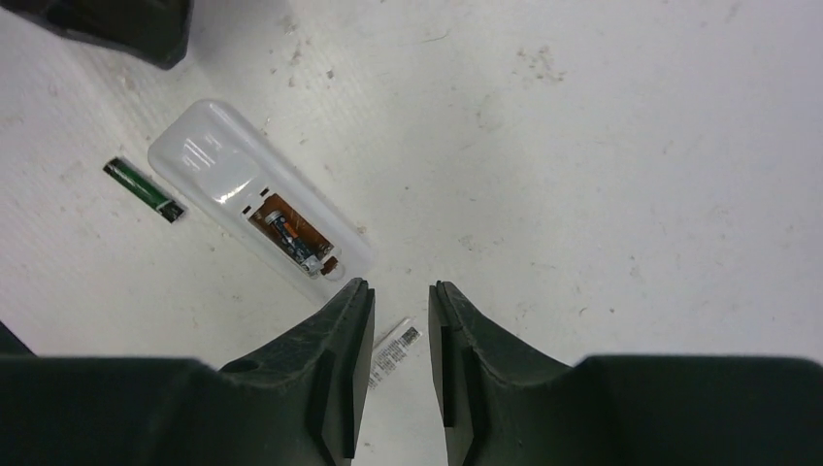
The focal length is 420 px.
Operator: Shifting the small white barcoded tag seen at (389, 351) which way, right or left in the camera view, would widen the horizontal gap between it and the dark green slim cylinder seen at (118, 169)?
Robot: right
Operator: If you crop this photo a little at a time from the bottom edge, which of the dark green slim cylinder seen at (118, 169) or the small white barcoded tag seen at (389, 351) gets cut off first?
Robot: the small white barcoded tag
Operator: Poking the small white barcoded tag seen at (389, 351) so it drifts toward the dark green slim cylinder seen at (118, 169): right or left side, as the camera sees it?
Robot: right
